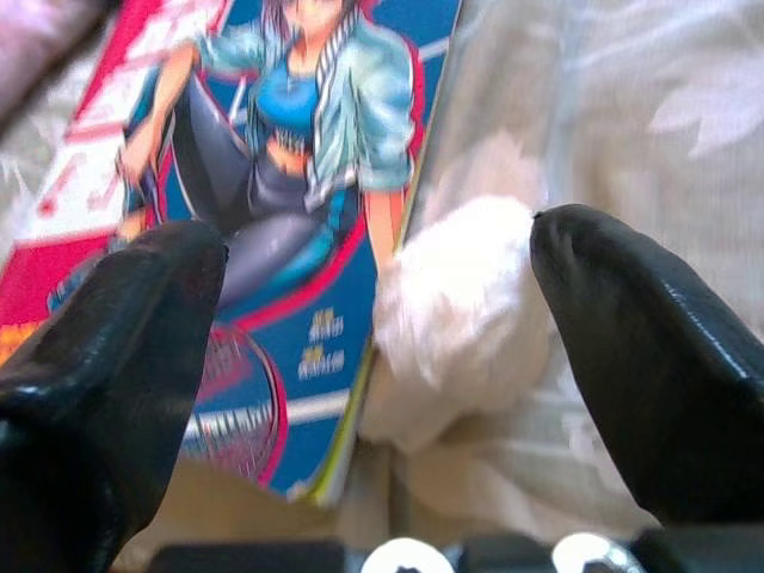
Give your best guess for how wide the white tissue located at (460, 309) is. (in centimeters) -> Probably around 4.4 centimeters.
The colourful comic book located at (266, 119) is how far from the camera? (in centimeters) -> 17.0 centimeters.
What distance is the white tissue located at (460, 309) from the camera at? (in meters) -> It's roughly 0.107 meters from the lens.
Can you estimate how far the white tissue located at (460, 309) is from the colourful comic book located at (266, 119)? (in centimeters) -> Estimated: 10.8 centimeters.
